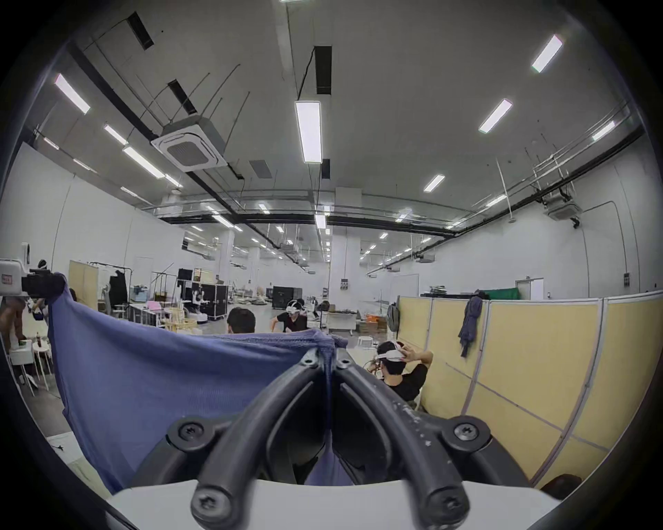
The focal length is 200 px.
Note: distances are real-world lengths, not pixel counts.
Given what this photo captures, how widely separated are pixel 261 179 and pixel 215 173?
1760 millimetres

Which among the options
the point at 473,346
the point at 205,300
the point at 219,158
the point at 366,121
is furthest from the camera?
the point at 205,300

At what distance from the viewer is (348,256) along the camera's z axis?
263.91 inches

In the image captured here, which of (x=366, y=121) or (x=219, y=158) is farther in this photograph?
(x=366, y=121)

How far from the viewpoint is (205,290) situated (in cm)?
560.8

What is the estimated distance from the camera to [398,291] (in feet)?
11.167

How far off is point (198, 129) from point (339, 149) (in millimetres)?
4040

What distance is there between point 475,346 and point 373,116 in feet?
15.590

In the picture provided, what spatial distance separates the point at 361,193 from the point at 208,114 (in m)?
5.842

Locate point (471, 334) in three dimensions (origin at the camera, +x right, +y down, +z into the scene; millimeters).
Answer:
(1158, 575, 1300)

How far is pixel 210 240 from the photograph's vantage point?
8.115 metres

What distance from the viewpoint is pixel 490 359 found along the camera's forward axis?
3.429 feet

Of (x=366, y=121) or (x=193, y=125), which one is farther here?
(x=366, y=121)

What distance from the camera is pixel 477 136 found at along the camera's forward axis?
335.7 centimetres

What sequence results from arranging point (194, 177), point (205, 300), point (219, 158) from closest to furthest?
1. point (219, 158)
2. point (194, 177)
3. point (205, 300)

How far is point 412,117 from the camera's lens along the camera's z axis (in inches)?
134.39

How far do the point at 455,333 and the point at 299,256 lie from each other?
7.239m

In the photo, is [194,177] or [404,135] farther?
[404,135]

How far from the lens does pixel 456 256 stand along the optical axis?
7.998 meters

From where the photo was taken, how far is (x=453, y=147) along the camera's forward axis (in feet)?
13.159

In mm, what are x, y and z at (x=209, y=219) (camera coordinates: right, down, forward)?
(-4545, -1690, 6235)

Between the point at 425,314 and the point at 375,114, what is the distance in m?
4.275

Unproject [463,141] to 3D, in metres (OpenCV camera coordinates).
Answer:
(3.436, -3.256, 3.690)
